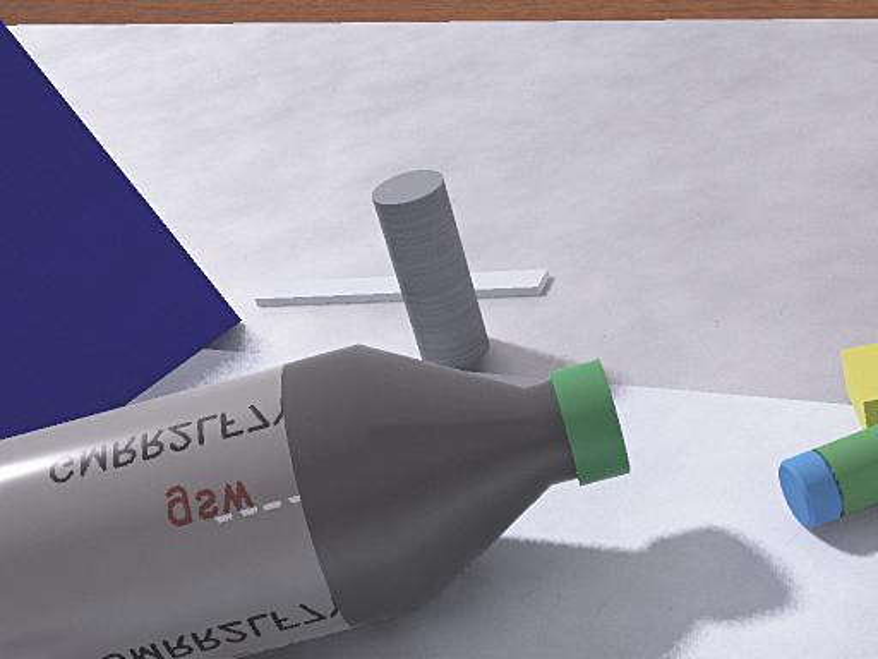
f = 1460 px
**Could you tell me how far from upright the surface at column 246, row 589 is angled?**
approximately 3 degrees

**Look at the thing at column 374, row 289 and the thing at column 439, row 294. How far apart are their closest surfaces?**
approximately 2.4 cm

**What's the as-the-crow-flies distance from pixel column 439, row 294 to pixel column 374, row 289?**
approximately 7.6 cm

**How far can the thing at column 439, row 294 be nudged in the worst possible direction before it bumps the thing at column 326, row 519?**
approximately 7.2 cm

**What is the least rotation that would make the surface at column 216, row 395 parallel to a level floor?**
approximately 6 degrees

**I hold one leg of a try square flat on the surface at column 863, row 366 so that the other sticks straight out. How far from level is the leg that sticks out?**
approximately 90 degrees

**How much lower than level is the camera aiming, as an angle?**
approximately 29 degrees

